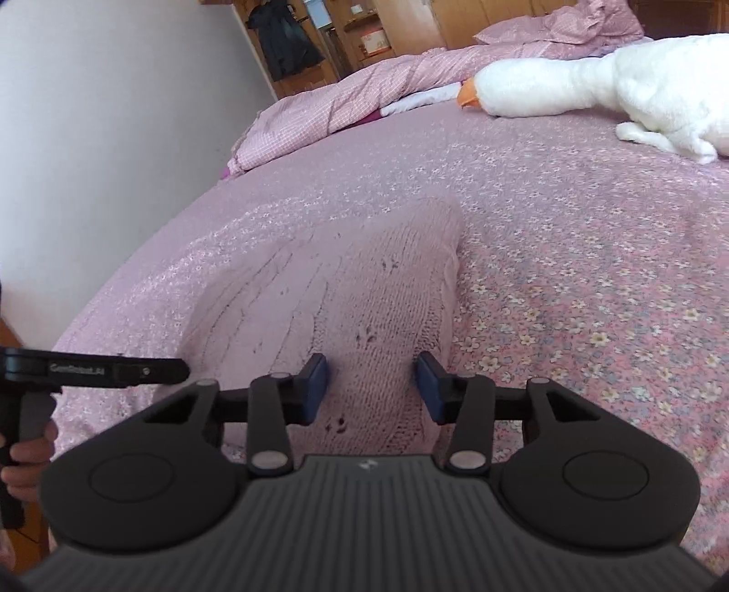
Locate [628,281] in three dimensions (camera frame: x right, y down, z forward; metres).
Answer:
(0.178, 0.000, 0.184)

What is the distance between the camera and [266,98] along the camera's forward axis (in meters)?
3.114

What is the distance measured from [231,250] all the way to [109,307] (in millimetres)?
368

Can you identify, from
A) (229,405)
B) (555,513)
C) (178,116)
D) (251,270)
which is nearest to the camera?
(555,513)

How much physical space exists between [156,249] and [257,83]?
306.0 centimetres

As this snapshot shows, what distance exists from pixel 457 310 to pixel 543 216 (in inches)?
5.33

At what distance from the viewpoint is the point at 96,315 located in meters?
0.575

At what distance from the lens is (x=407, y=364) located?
0.465 ft

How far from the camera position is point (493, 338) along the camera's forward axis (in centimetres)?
20.0

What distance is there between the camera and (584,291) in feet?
0.634

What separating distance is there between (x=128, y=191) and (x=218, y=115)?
1198mm

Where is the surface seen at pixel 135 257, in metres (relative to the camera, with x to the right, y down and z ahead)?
(-0.690, -0.072, 0.822)

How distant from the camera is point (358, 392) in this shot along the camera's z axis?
0.449ft

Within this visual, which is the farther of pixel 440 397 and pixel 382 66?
pixel 382 66

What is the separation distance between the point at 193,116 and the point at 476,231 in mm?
2733

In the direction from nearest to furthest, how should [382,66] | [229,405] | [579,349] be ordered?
[229,405], [579,349], [382,66]

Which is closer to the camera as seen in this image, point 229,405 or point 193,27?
point 229,405

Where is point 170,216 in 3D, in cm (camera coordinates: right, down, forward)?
(-135.1, -44.9, 198.1)

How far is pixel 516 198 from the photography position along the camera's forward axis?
31.9 centimetres

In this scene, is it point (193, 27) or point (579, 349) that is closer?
point (579, 349)

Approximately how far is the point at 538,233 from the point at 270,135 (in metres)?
1.051

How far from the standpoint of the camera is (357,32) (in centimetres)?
253.2

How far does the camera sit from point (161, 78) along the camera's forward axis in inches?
73.55
